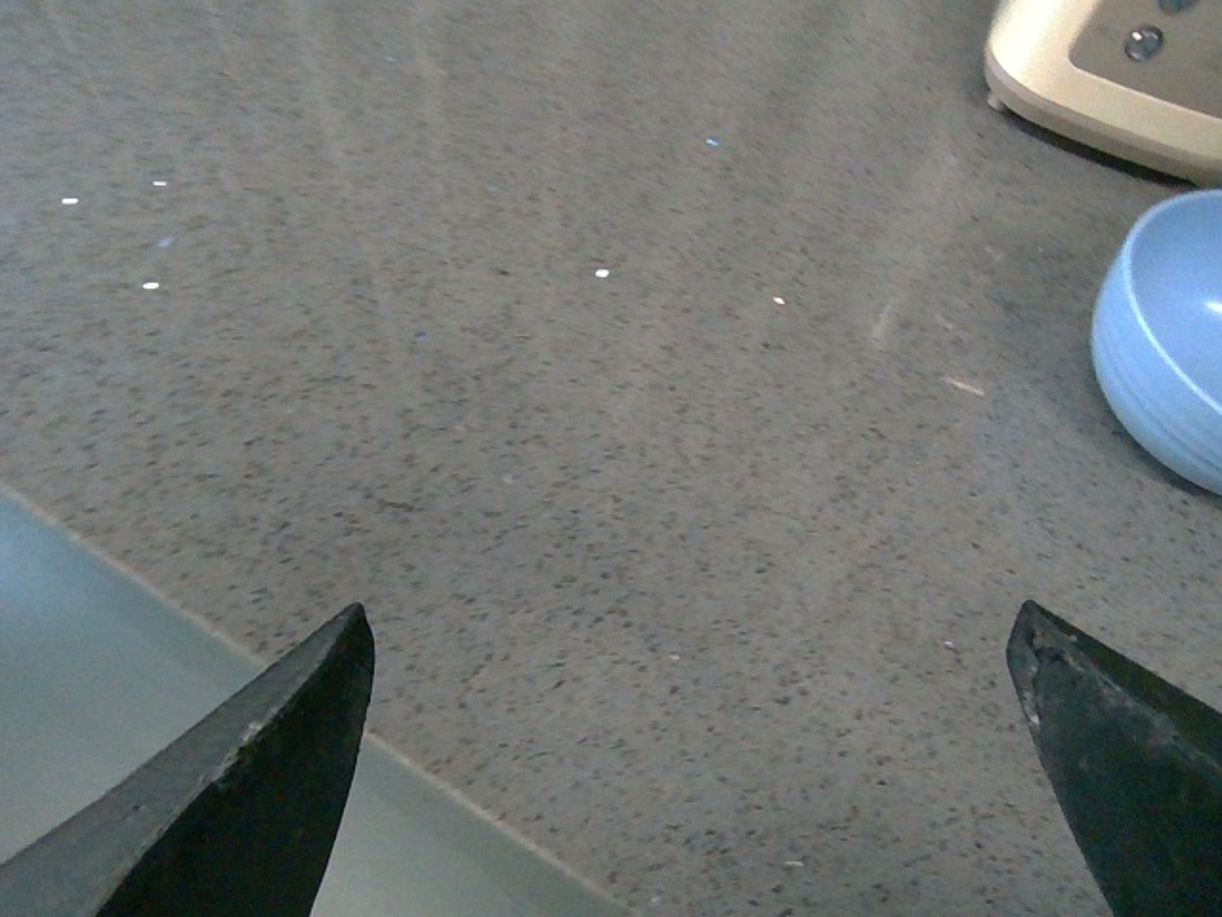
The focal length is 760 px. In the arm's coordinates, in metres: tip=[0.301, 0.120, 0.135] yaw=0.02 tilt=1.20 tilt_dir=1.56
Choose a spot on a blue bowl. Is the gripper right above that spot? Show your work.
Blue bowl: at (1135, 333)
Going straight down, the gripper lands at: (592, 860)
Error right in the picture ≈ 0.177 m
Error up in the picture ≈ 0.153 m
Picture right, in the arm's axes = (cos(yaw), sin(yaw)) = (cos(0.02), sin(0.02)) = (1.000, 0.020)
Picture up, in the arm's axes = (-sin(yaw), cos(yaw)) = (-0.020, 1.000)
Move = error right × picture right + error up × picture up = 0.177 × (1.000, 0.020) + 0.153 × (-0.020, 1.000) = (0.174, 0.157) m
Goal = tip + move = (0.301, 0.120) + (0.174, 0.157) = (0.475, 0.277) m
Length of the move = √(0.174² + 0.157²) = 0.234 m
Lined up (within 0.02 m)? 0.234 ≥ 0.02, so no
